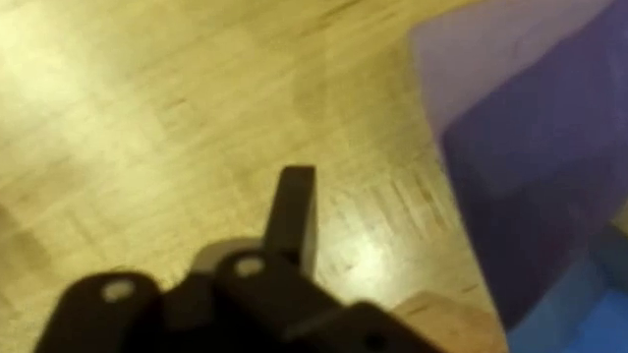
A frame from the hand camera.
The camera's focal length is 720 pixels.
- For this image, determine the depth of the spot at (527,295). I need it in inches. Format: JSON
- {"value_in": 4.5}
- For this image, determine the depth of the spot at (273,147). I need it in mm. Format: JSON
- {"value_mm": 187}
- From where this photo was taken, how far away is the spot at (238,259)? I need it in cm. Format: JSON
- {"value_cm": 11.7}
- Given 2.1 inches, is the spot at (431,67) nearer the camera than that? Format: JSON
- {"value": false}
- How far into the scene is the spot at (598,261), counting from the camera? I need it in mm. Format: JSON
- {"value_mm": 162}
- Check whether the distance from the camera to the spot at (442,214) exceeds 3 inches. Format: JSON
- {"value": true}
